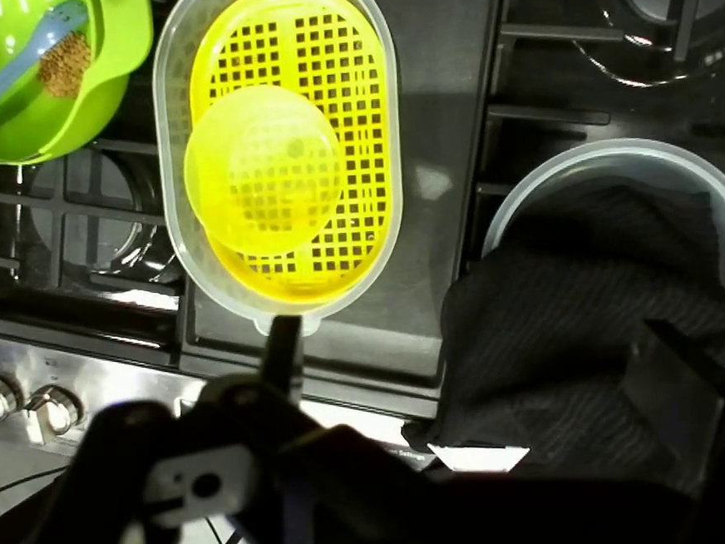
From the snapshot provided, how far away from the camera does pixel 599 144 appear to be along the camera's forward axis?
39.2cm

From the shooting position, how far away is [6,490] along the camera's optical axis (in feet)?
2.814

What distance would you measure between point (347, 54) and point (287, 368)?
373 millimetres

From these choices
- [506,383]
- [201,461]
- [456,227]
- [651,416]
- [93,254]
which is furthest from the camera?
[93,254]

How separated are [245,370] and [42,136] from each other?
257mm

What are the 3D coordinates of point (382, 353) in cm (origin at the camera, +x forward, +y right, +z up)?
(50.2, 1.6, -6.7)

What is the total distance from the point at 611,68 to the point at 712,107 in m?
0.076

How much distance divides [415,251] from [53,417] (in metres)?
0.397

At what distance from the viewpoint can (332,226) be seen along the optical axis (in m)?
0.474

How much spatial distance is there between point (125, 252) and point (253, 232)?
15.8 centimetres

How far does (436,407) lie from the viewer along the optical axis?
0.491 m

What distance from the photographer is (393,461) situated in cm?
9.1

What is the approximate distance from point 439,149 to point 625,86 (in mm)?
143

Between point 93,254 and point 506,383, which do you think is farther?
point 93,254

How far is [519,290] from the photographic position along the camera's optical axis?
38.7 cm

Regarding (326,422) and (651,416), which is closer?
(651,416)

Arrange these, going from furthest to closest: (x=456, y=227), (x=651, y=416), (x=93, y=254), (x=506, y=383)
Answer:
(x=93, y=254) → (x=456, y=227) → (x=506, y=383) → (x=651, y=416)

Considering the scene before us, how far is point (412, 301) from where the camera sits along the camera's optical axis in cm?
49.1

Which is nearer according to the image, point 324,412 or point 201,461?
point 201,461

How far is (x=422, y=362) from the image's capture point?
496 millimetres

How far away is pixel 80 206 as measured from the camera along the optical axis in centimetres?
55.3

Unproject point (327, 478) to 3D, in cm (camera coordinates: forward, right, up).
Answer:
(8.7, -0.5, -3.0)

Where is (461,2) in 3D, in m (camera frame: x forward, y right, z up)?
(0.463, 0.074, 0.203)
